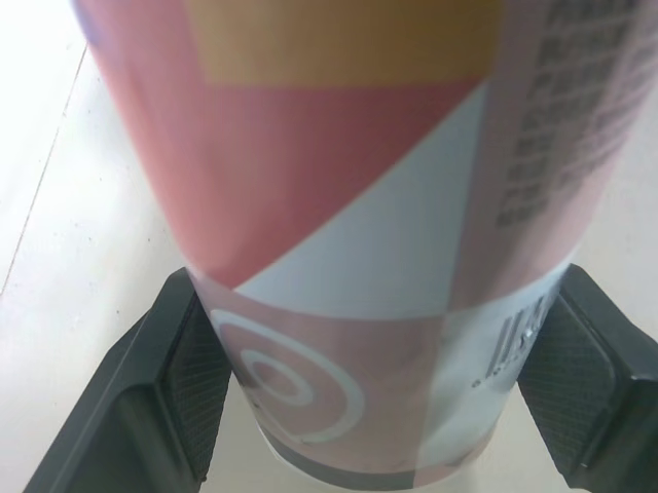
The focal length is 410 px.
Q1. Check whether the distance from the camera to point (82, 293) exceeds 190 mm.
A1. Nope.

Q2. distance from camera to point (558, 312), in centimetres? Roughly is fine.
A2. 6 cm.

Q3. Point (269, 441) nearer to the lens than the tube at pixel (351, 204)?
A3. Nope.

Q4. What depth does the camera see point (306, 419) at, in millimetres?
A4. 64 mm.

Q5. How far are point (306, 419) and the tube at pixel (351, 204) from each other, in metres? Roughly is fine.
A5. 0.04 m.

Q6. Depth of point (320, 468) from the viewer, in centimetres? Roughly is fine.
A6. 7 cm.

